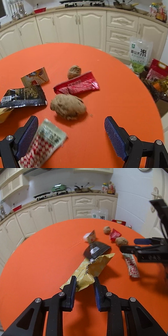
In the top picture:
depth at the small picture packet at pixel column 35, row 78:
18.4 centimetres
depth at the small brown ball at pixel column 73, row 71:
17.6 centimetres
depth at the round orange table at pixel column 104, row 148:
10.3 centimetres
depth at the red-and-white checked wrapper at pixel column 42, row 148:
10.7 centimetres
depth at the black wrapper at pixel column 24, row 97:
15.3 centimetres
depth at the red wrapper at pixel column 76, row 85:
16.3 centimetres
